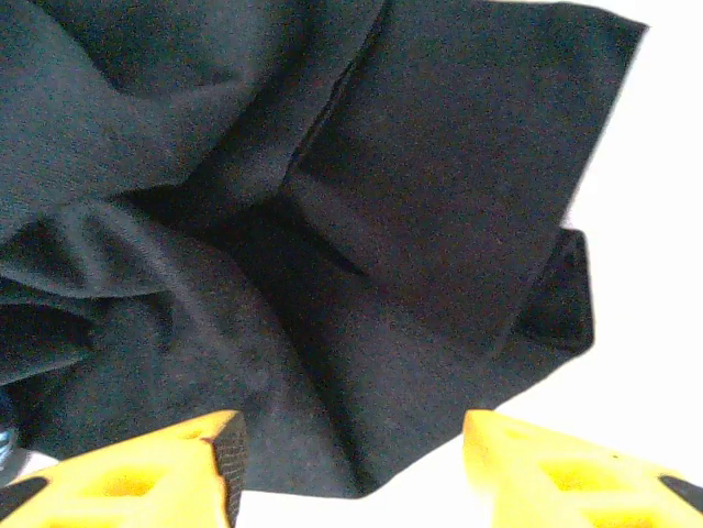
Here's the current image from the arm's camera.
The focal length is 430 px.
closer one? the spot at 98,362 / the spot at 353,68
spot at 353,68
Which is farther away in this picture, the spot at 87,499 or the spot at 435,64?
spot at 435,64
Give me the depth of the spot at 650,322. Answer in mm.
119
